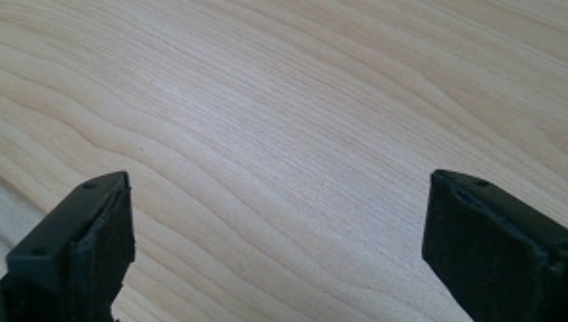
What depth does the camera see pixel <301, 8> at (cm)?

24.5

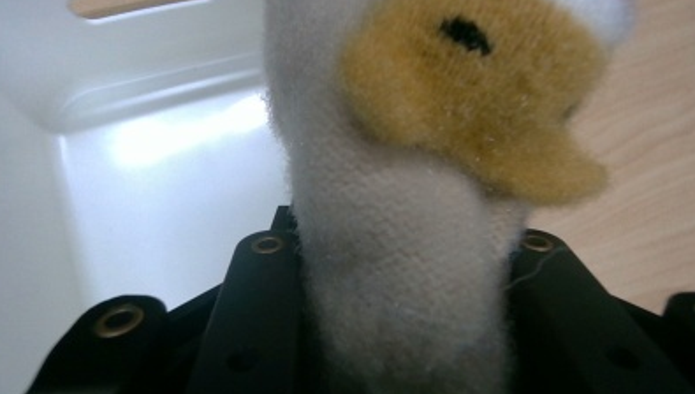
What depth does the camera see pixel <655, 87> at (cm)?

29.8

